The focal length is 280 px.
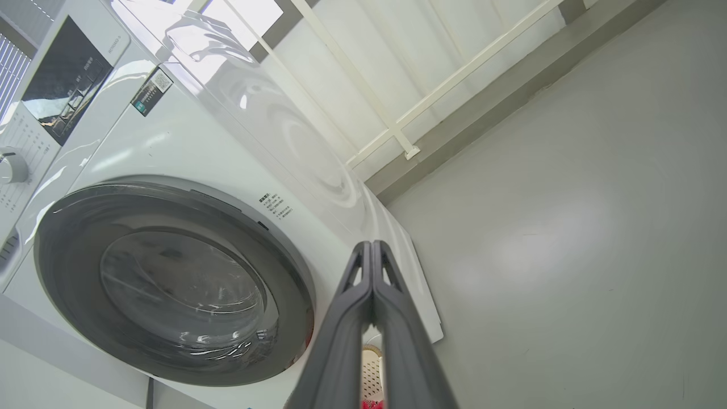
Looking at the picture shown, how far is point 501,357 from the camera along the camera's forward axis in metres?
0.52

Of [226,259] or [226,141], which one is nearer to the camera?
[226,141]

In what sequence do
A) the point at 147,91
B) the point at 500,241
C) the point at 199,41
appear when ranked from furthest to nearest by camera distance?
1. the point at 500,241
2. the point at 199,41
3. the point at 147,91

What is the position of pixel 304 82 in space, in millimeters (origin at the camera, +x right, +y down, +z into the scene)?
(-256, -658, 1260)

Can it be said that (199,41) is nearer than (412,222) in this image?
Yes

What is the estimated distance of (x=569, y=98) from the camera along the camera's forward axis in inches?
36.49

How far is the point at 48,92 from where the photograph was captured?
35.2 cm

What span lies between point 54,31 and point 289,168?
1.102 feet

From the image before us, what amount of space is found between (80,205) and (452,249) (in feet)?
2.65

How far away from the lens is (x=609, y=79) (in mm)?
852

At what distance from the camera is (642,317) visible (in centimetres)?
41.7

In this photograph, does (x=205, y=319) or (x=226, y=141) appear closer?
(x=226, y=141)

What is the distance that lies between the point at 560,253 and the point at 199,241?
27.95 inches

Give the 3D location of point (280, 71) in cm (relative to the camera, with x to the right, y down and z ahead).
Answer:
(-35.7, -69.1, 123.5)

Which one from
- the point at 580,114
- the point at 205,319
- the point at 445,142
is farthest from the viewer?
the point at 445,142

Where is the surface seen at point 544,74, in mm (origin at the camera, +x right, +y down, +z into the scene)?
(717, -593, 1055)

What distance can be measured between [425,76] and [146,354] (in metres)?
1.41

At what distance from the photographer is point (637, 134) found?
64.7 cm

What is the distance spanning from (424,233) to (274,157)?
2.149 ft

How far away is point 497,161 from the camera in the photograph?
0.98 m

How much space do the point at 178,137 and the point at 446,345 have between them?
2.089 ft

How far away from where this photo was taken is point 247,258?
17.35 inches

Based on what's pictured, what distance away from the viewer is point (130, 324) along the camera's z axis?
551 millimetres
